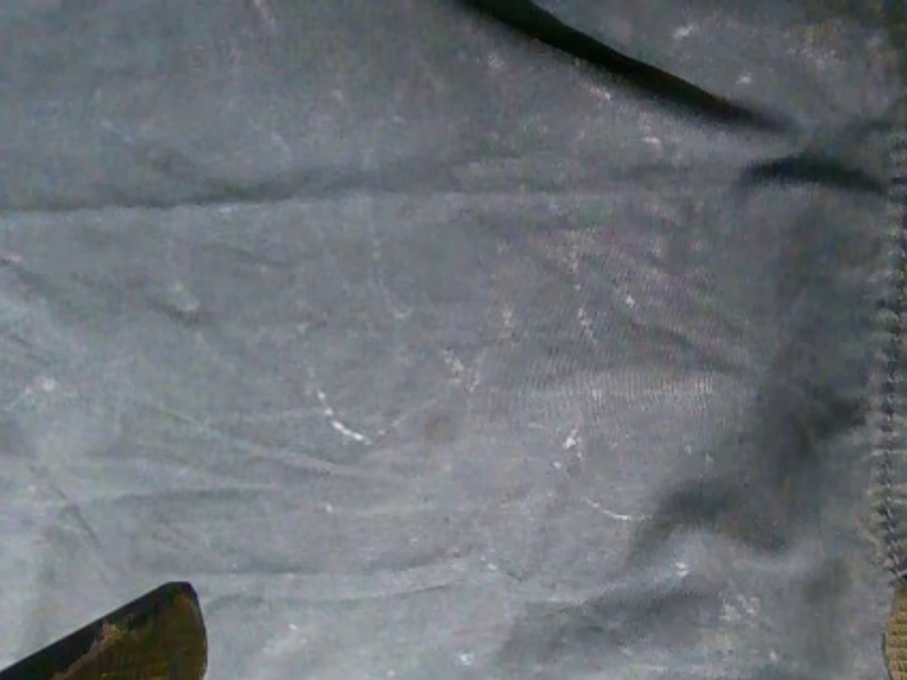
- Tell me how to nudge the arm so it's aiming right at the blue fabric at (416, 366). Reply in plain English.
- 3.1 cm left and 0.3 cm up, roughly.
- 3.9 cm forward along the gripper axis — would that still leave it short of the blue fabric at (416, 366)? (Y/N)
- Y
